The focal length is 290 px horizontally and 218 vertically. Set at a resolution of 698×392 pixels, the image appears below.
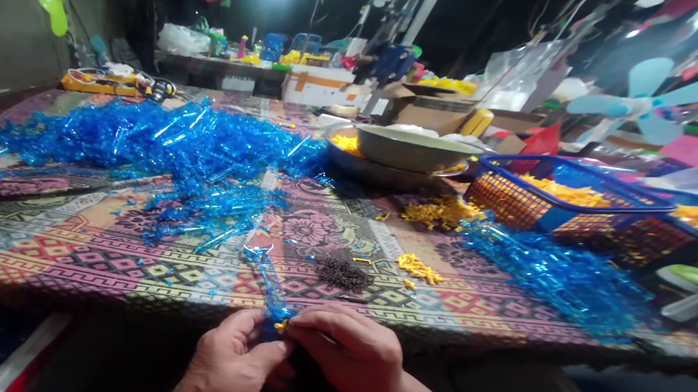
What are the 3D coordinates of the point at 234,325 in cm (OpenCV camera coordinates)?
(-8.6, 13.9, 20.2)

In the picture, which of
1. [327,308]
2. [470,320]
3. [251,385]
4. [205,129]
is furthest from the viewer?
[205,129]

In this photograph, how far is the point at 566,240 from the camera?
0.74 metres

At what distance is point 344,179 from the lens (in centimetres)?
73.5

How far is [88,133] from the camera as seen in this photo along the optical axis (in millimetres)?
511

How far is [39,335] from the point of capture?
0.24m

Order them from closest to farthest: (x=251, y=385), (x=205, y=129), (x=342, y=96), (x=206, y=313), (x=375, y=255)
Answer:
(x=251, y=385) < (x=206, y=313) < (x=375, y=255) < (x=205, y=129) < (x=342, y=96)

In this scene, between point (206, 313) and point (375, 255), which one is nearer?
point (206, 313)

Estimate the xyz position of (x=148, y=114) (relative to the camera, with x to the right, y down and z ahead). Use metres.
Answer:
(-0.459, -0.266, 0.614)

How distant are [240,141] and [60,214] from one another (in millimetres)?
438

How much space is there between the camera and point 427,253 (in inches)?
22.45

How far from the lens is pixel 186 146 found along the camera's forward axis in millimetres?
576

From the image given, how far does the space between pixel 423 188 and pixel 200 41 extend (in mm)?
2934

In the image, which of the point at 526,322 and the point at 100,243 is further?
the point at 526,322

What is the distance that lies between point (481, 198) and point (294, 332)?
68.5 cm

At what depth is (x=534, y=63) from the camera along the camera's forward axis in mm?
1532

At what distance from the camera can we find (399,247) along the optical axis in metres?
0.56

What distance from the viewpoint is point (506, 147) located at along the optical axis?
111.3 cm

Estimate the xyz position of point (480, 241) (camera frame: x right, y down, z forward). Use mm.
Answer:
(231, 120, 654)

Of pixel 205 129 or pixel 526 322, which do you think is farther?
pixel 205 129

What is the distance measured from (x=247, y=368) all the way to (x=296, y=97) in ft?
8.13

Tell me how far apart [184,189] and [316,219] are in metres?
0.26

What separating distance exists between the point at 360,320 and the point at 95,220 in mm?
413
